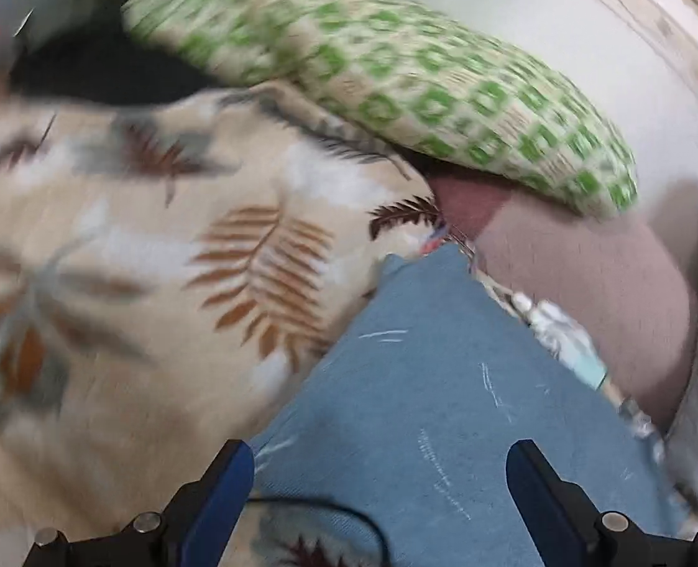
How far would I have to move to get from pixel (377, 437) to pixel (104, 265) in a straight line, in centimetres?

~21.5 centimetres

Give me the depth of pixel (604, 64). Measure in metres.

~0.543 metres

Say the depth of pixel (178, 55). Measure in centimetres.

~35.2 centimetres

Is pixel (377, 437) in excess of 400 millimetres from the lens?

No

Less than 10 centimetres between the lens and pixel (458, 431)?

No

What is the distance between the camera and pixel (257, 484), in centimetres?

~17.8 centimetres

